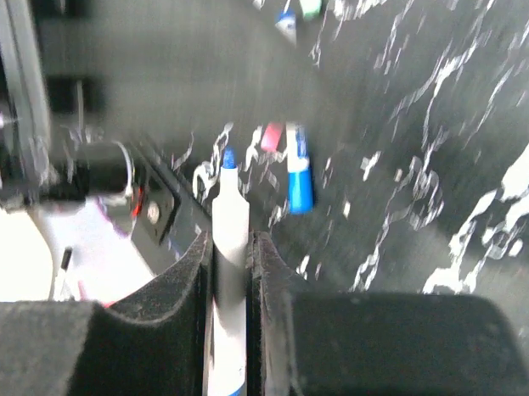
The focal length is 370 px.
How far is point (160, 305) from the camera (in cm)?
7.3
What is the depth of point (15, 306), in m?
0.03
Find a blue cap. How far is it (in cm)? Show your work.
Location: (300, 179)
Opposite edges: (301, 171), (301, 214)
Span in pixels = 214 - 171 = 43 px
Actual span ≈ 3.0 cm
Distance from the camera = focal length * actual span / span in pixels = 370 * 3.0 / 43 = 25.8 cm
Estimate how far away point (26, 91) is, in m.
0.09
